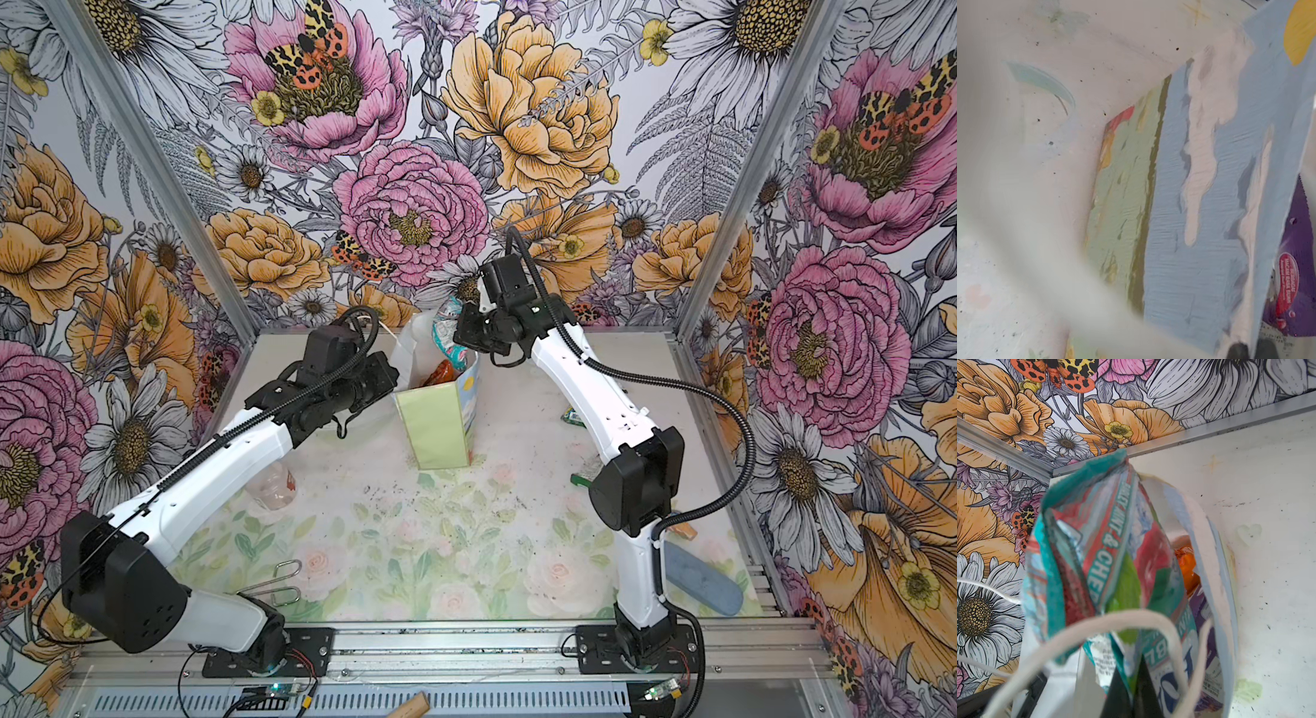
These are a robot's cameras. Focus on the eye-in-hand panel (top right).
> depth of point column 1156, row 226
Round it.
0.19 m.
> Checking: how far is point column 1049, row 195 from my camera right now? Round it.
0.33 m.
> what depth is point column 1129, row 135 at
Round it.
0.26 m.
> Tell me the distance between point column 1049, row 195 and point column 1049, row 294. Round it.
0.07 m.
> depth of point column 1015, row 113
Round it.
0.33 m.
